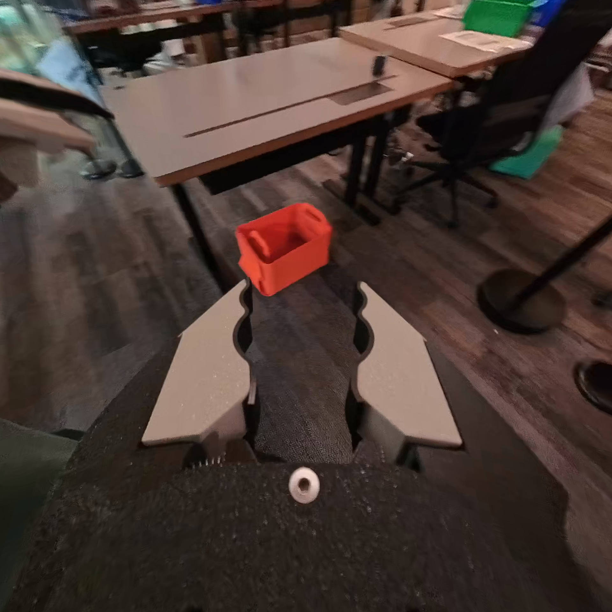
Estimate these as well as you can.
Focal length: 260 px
The camera's distance to the point at column 515, row 414 comes out to 106.5 centimetres.
The point at column 141, row 226 appears at a camera distance of 169.8 centimetres.
Between the point at column 95, row 424 and the point at column 32, row 311, the lens is nearest to the point at column 95, row 424.
The depth of the point at column 275, row 81 is 104.3 centimetres.
The distance from the camera to the point at column 70, row 284 is 144.1 centimetres.
